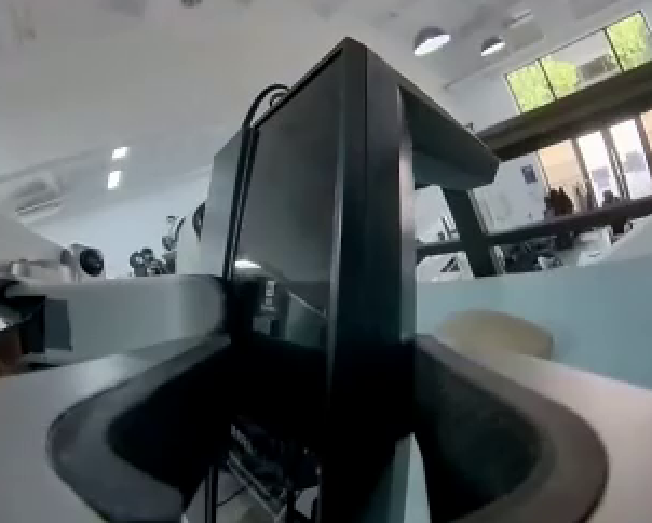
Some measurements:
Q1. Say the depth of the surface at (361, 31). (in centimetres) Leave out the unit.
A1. 453.9

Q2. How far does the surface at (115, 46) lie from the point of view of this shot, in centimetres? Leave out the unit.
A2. 257.7

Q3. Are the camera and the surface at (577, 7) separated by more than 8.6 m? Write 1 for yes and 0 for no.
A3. 0

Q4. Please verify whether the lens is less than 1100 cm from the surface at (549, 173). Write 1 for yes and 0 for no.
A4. 1

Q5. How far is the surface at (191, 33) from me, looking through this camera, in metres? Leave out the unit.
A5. 3.028

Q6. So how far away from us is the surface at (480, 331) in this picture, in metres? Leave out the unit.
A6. 0.399

